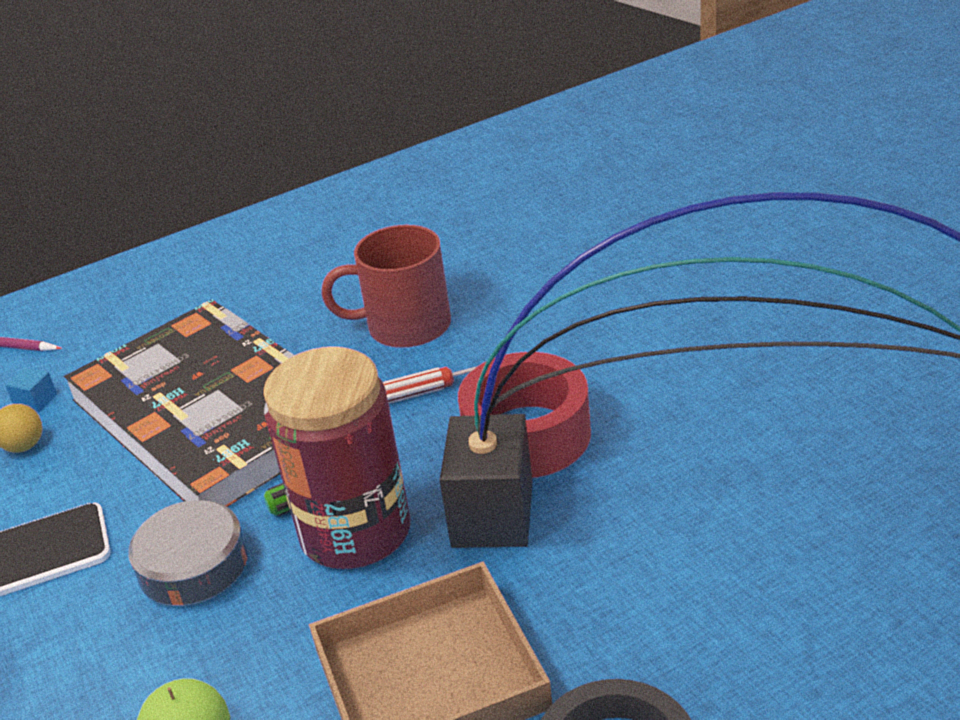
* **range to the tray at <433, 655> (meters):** 0.871
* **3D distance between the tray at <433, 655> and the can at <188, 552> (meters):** 0.204
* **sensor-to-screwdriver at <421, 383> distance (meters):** 1.102
